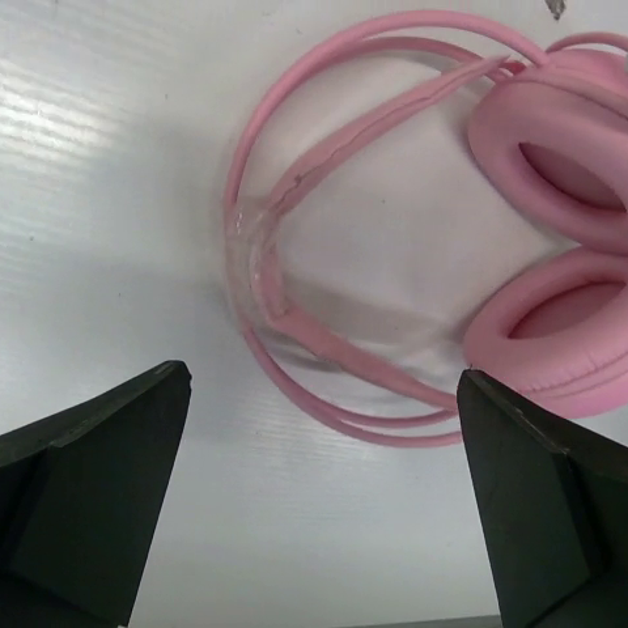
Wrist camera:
Question: Would turning the camera to the right make the headphones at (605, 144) drift toward the edge of the frame?
Answer: No

Question: If a waterline drawn on the image rose steadily from its bottom edge, which of the headphones or the earcup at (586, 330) would it reach first?
Answer: The earcup

